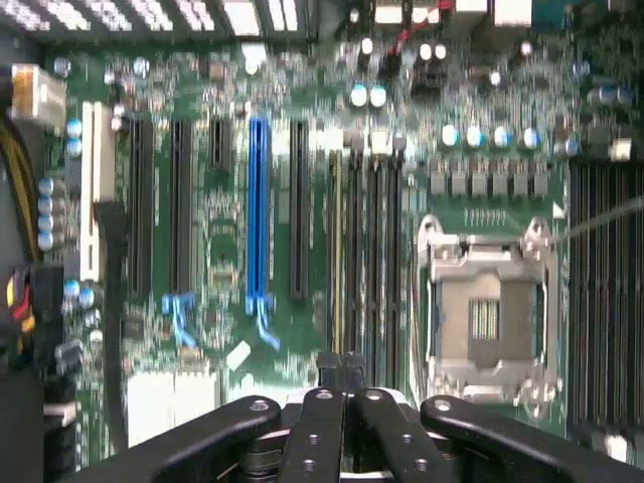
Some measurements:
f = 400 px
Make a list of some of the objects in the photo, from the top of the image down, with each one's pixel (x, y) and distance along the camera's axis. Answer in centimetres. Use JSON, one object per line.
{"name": "silver cylindrical capacitor", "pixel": [607, 96], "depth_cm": 19.7}
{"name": "black expansion slot", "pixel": [220, 130], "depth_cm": 19.8}
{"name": "black expansion slot", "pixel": [181, 131], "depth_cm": 20.1}
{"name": "white plastic connector", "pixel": [98, 156], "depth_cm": 19.3}
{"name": "black memory slot", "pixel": [334, 159], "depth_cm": 19.7}
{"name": "blue expansion slot", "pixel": [259, 161], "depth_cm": 19.8}
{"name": "black memory slot", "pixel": [141, 173], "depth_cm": 20.1}
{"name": "black expansion slot", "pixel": [299, 173], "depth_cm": 20.2}
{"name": "silver cylindrical capacitor", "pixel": [48, 186], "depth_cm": 19.9}
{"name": "green motherboard", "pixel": [277, 204], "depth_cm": 20.5}
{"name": "silver cylindrical capacitor", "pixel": [49, 205], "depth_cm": 20.0}
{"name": "black cable", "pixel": [111, 218], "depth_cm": 18.7}
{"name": "silver cylindrical capacitor", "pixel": [47, 242], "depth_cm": 19.9}
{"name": "black memory slot", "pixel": [393, 249], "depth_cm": 20.2}
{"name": "black expansion slot", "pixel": [353, 257], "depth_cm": 20.2}
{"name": "silver cylindrical capacitor", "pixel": [90, 297], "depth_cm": 19.9}
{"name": "black memory slot", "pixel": [606, 335], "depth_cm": 20.0}
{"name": "black memory slot", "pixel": [373, 354], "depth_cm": 20.1}

